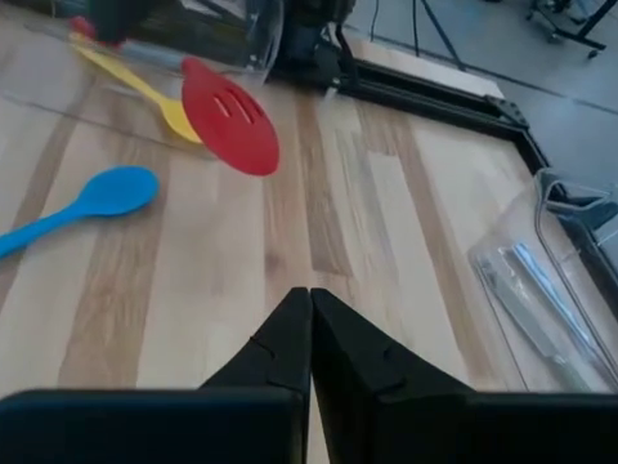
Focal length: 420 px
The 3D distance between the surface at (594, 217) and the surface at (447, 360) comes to 33.6 cm.
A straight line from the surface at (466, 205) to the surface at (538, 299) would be 12.9 cm long.
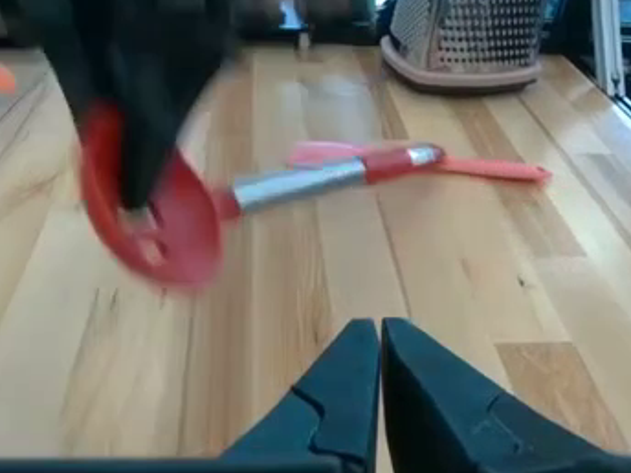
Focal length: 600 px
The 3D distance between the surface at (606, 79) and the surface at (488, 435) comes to 65.0 cm.
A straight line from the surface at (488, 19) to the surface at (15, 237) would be 43.7 cm long.
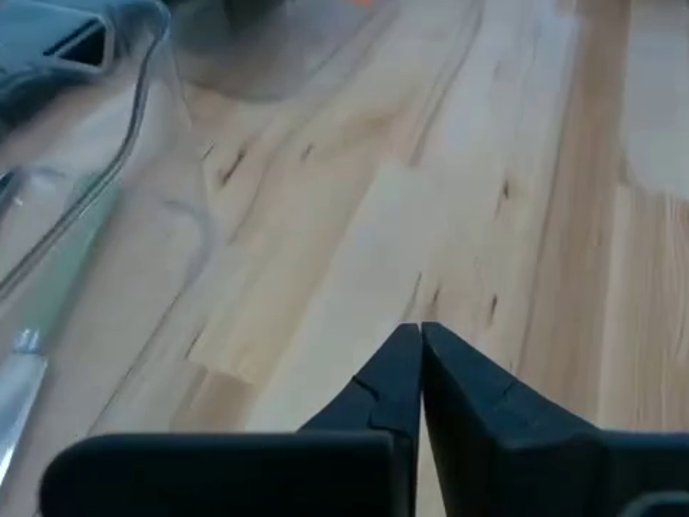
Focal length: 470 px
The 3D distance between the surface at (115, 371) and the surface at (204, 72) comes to 22.3 cm.
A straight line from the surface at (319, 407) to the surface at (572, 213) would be 16.6 cm long.
